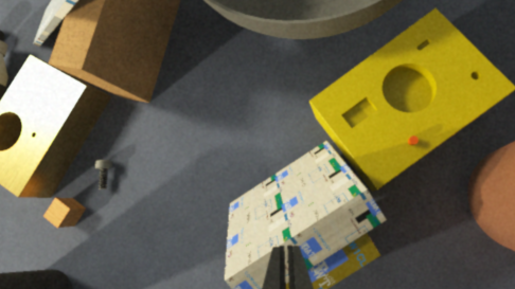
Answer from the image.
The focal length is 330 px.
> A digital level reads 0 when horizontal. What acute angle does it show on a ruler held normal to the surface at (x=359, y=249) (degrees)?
90
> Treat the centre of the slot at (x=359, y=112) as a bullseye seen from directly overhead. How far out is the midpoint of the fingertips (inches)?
3.6
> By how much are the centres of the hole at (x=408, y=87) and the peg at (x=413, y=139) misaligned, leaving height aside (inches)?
1.6
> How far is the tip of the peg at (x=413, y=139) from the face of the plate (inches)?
0.3
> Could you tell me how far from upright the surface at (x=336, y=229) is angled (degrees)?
57
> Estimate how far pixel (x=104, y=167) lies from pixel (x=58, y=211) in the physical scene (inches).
2.2
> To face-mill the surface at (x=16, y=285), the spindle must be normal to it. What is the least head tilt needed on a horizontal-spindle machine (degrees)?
8
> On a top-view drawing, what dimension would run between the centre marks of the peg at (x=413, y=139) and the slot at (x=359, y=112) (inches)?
1.7
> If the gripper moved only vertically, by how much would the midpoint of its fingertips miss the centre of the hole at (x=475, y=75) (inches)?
6.4
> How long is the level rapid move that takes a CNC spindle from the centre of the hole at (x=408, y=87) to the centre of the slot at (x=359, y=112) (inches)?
1.6
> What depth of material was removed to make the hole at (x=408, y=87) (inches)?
0.6
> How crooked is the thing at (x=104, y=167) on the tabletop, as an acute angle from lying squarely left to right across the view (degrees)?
87
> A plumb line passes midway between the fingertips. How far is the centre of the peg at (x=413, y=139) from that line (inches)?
3.7
